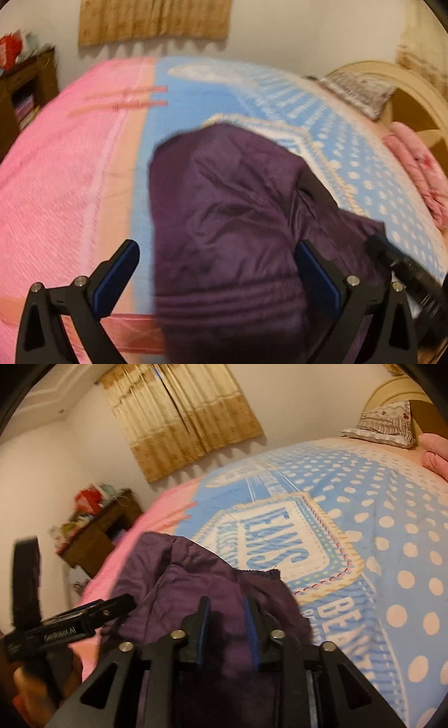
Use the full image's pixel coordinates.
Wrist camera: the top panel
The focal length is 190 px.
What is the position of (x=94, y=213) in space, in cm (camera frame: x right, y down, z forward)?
(-18.3, 4.4, 21.6)

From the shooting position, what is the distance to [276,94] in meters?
0.705

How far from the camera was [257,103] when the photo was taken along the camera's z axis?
0.581 metres

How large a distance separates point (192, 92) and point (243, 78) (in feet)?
1.198

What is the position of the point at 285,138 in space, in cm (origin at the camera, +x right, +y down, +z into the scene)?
(15.5, -10.8, 44.5)

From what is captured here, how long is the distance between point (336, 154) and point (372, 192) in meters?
0.152

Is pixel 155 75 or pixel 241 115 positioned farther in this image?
pixel 155 75

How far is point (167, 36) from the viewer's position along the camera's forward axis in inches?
53.12

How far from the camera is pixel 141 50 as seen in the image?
1.379 m

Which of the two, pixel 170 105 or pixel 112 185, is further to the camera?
pixel 170 105

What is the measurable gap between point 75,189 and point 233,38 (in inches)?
78.42

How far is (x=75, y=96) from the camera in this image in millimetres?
443

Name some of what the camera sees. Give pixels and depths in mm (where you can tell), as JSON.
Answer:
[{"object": "brown wooden cabinet", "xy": [11, 103]}, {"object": "crumpled dark purple padded jacket", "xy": [227, 212]}, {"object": "pink-and-blue dotted blanket", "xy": [68, 194], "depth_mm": 218}]

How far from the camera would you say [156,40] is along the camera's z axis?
1346 millimetres

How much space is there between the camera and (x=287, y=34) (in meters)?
1.512

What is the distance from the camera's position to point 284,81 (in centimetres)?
93.4

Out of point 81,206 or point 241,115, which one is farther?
point 241,115

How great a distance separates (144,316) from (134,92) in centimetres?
58.8
